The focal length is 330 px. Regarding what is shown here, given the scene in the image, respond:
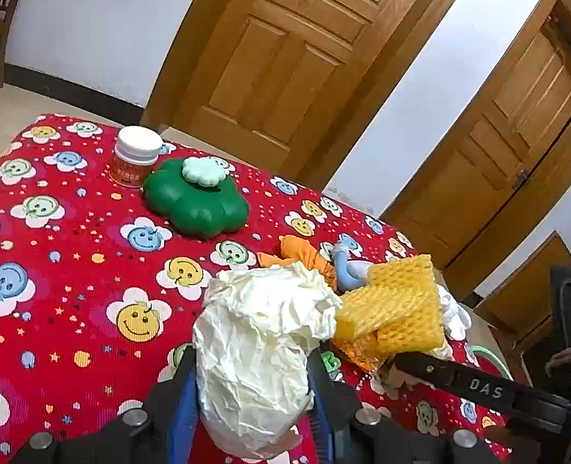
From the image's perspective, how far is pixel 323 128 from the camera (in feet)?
5.532

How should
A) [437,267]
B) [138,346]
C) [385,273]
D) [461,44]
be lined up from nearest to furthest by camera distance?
[138,346] < [385,273] < [461,44] < [437,267]

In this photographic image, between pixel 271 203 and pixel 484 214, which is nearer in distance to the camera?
pixel 271 203

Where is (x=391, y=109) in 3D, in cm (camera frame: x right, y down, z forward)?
(50.5, -58.4, 141.7)

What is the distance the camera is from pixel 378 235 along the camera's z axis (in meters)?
0.469

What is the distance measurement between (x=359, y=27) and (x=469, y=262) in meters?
1.686

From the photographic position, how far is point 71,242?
184mm

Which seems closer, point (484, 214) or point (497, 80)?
point (497, 80)

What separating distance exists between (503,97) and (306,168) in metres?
1.311

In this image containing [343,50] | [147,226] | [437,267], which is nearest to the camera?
[147,226]

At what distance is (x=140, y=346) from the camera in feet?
0.523

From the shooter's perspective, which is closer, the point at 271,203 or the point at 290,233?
the point at 290,233

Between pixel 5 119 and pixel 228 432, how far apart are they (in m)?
1.697

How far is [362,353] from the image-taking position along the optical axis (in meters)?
0.231

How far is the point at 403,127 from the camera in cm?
146.2

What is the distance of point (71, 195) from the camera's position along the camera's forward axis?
0.707 ft

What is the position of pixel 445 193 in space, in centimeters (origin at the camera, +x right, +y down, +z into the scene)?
(102.1, -26.6, 190.7)

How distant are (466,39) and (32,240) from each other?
67.61 inches

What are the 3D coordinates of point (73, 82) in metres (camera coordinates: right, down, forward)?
(-1.075, -0.831, 1.319)

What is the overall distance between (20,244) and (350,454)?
0.213 m

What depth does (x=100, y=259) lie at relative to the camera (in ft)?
0.619

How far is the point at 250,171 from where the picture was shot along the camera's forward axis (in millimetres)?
393

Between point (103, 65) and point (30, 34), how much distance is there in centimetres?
55.0
